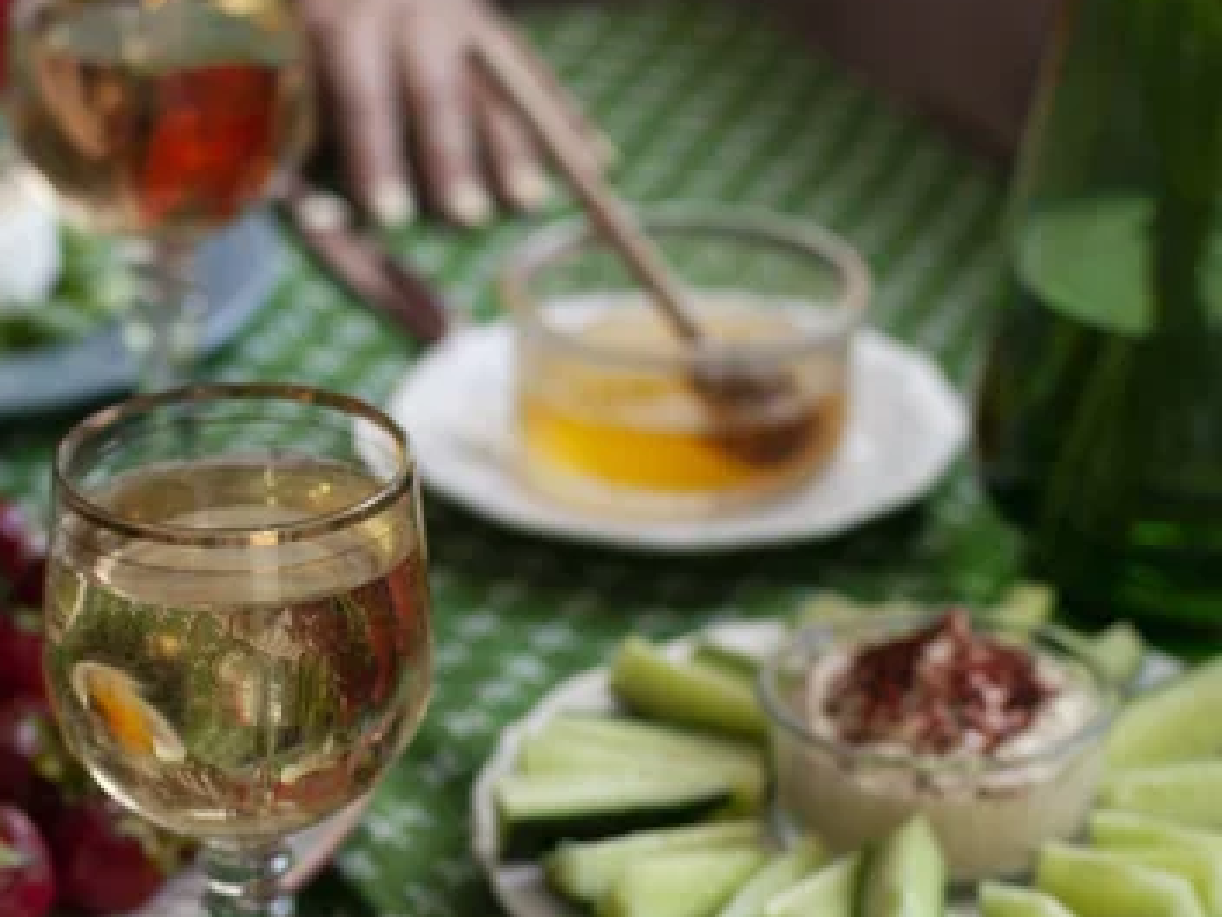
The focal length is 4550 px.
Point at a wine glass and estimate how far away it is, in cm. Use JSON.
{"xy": [241, 752], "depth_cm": 82.6}
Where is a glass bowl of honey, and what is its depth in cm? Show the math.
Position in the image: (657, 383)
Opposite edges: (519, 401), (862, 321)
Apparent size = √((862 − 519)² + (401 − 321)²) = 352 px
True size ≈ 9.0 cm
Distance = focal length × true size ÷ apparent size = 4550 × 9.0 ÷ 352 = 116.3 cm
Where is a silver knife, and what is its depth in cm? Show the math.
Position in the image: (366, 262)
Opposite edges: (286, 192), (442, 335)
Apparent size = √((442 − 286)² + (335 − 192)²) = 212 px
True size ≈ 6.1 cm
Distance = focal length × true size ÷ apparent size = 4550 × 6.1 ÷ 212 = 130.9 cm
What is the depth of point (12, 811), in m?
0.941
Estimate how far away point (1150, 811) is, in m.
0.986
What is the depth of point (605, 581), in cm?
114.4
